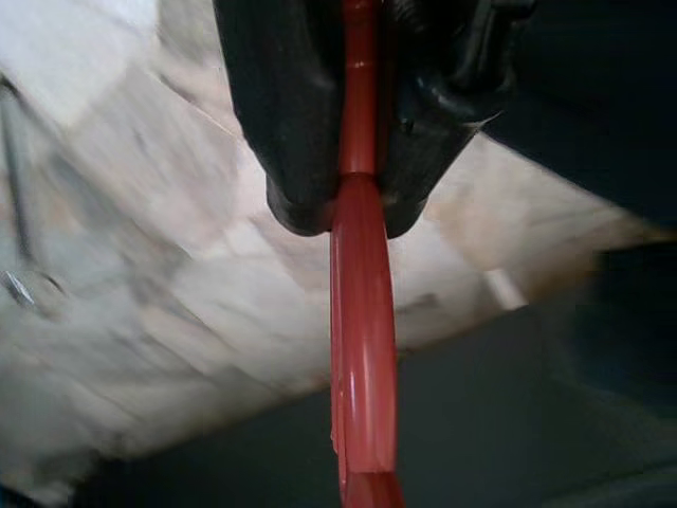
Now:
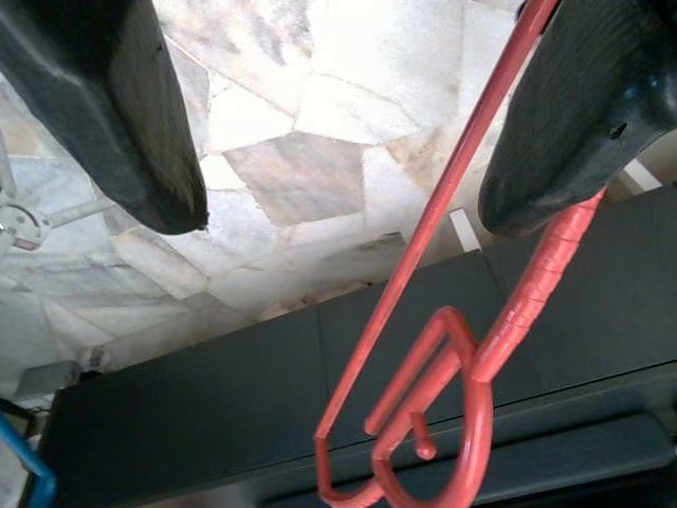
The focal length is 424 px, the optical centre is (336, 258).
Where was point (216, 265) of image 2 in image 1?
[242, 335]
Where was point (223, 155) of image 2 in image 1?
[250, 219]
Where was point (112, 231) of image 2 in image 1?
[138, 303]
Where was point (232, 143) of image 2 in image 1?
[259, 207]
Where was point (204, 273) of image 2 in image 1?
[231, 345]
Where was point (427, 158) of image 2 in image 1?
[458, 215]
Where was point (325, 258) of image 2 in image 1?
hidden
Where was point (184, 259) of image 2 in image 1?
[210, 331]
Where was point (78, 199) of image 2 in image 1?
[107, 271]
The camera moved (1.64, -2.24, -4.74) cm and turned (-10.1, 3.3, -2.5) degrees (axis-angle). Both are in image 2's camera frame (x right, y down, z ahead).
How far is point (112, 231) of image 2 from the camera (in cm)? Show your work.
In image 1: (138, 303)
Lens distortion: small
Corrected for the turn = (138, 303) rotated by (10.1, -3.3, 2.5) degrees = (107, 219)
Disparity in y = 219 - 231 = -12 px
Pixels from centre = 219 - 258 = -39 px
Depth = (focal length * move down - pixels from centre * move ahead) / disparity = (424 * (-2.24) - (-39) * (-4.74)) / (-12) = (-949.76 - 184.86) / (-12) = -1134.62 / (-12) = 94.6 cm
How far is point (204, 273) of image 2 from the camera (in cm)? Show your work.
In image 1: (231, 345)
Lens distortion: small
Corrected for the turn = (231, 345) rotated by (10.1, -3.3, 2.5) degrees = (205, 265)
Disparity in y = 265 - 273 = -8 px, too small to triangulate
Depth: about 108.7 cm
